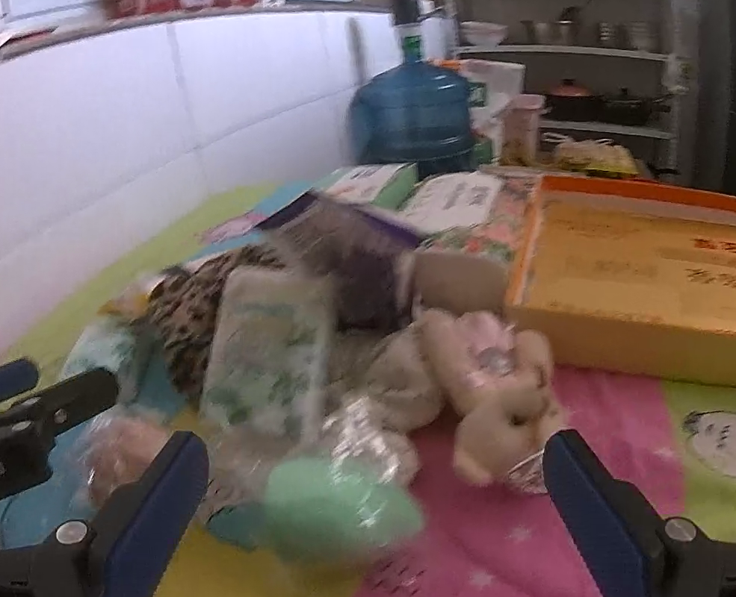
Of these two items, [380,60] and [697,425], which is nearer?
[697,425]

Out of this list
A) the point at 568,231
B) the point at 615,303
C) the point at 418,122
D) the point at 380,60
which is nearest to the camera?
the point at 615,303

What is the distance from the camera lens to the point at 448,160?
3.450ft

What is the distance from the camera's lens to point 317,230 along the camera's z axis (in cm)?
19.3

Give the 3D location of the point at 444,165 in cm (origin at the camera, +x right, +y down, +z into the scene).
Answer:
(18.3, -32.0, 105.9)

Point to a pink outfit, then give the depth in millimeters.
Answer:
(485,341), 207 millimeters

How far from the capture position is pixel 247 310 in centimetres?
20.2

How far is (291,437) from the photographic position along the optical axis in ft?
0.590

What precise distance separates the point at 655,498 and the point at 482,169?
3.431ft

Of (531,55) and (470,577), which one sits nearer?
(470,577)

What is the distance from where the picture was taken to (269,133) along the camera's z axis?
0.754 m

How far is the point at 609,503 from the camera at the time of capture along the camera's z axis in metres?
0.076

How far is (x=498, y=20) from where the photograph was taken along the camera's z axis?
1.891 m

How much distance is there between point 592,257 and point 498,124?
116.0 centimetres

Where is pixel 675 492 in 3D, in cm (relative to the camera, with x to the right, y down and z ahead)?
(12.8, 8.0, 14.7)

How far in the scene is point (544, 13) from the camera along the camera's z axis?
1785mm

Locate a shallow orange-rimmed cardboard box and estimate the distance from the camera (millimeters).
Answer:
(719, 286), 255 millimeters

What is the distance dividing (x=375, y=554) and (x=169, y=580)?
0.288ft

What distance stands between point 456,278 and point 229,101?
1.858ft
